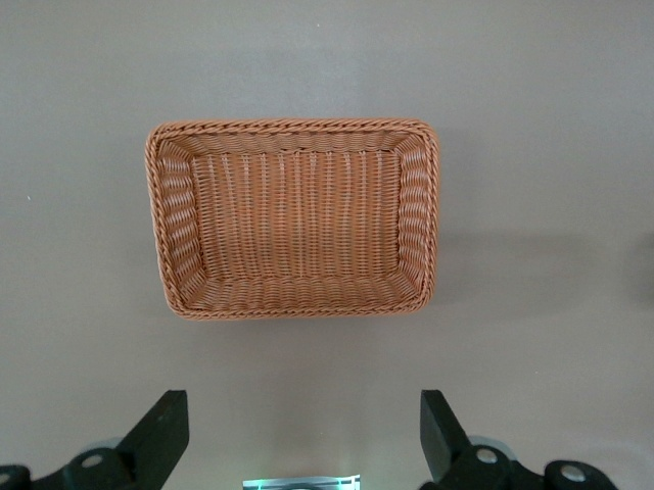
Point to the brown basket. Return JSON. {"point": [169, 225]}
Depth reading at the spot at pixel [39, 42]? Report lengths in mm. No need to be exact. Return JSON. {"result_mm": 469}
Tell me the distance from the viewpoint to the spot at pixel [19, 289]. Report lengths in mm. No need to be exact. Return JSON. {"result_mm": 538}
